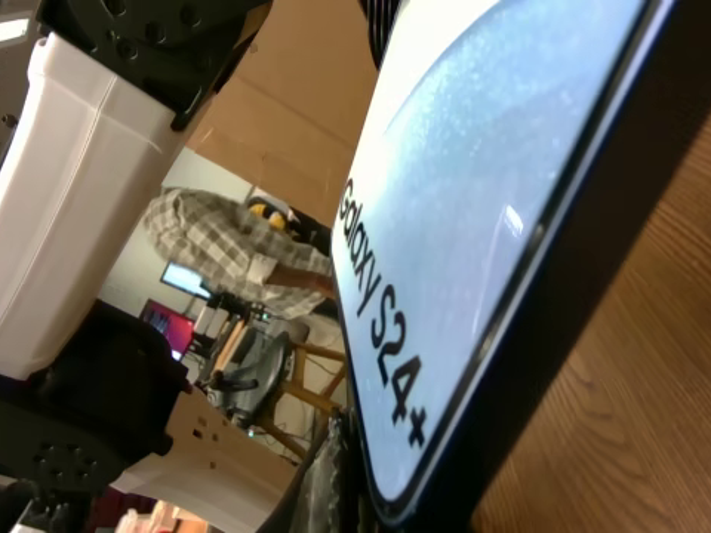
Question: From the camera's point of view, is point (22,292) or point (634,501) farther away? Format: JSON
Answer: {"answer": "point (634,501)"}

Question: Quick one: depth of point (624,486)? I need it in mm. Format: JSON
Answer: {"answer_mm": 372}

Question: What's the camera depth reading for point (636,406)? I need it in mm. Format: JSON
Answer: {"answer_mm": 393}

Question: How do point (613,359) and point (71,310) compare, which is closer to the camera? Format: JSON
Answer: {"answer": "point (71,310)"}

